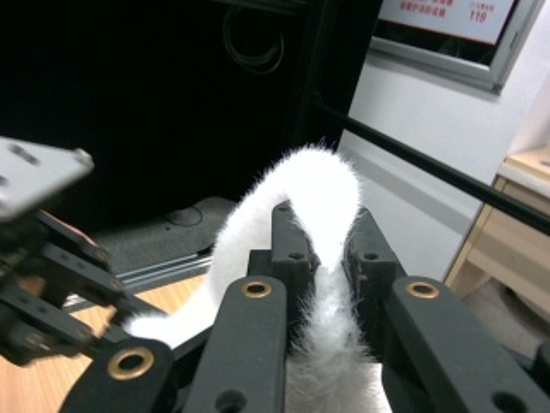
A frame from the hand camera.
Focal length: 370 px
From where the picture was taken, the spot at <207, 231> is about 73.8 inches away.
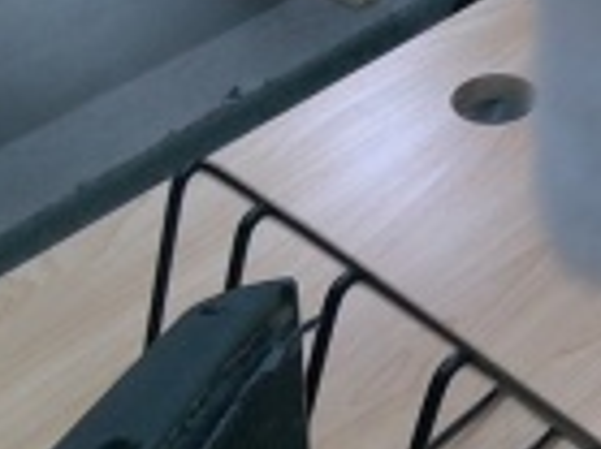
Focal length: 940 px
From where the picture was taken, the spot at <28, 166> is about 63.9 inches away.
